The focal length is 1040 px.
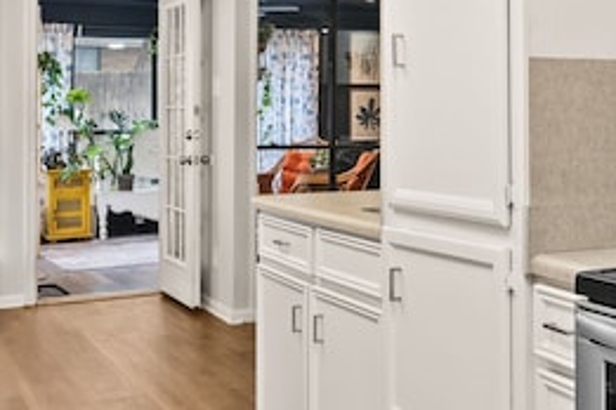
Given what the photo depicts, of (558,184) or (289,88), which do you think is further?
(289,88)

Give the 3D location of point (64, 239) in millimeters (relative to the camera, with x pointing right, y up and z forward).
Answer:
(-2174, -292, 9843)

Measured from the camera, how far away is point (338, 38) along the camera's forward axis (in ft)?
27.5

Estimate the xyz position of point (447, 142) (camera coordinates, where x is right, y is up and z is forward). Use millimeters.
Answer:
(342, 153, 2532)

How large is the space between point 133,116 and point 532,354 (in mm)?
8851

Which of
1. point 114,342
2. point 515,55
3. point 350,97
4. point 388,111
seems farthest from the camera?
point 350,97

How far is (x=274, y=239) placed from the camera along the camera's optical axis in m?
3.52

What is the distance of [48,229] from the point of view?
9765mm

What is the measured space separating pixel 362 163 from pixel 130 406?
3069 mm

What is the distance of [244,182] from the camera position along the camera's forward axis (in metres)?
5.97

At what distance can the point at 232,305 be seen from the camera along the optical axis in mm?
5900

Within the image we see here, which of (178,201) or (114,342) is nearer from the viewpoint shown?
(114,342)

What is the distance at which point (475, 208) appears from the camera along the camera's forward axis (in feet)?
7.87

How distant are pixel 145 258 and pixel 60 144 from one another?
2.01 metres

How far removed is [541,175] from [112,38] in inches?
347

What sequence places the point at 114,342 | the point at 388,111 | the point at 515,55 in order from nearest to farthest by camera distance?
the point at 515,55
the point at 388,111
the point at 114,342

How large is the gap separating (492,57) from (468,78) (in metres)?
0.12

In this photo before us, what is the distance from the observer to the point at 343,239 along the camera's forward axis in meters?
3.03

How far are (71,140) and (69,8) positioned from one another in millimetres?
1285

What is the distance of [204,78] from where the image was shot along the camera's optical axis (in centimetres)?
626

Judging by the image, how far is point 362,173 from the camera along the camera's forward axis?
23.1 feet

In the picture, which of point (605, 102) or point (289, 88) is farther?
point (289, 88)

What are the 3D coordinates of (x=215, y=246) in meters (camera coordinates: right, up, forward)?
(-0.52, -0.23, 6.23)
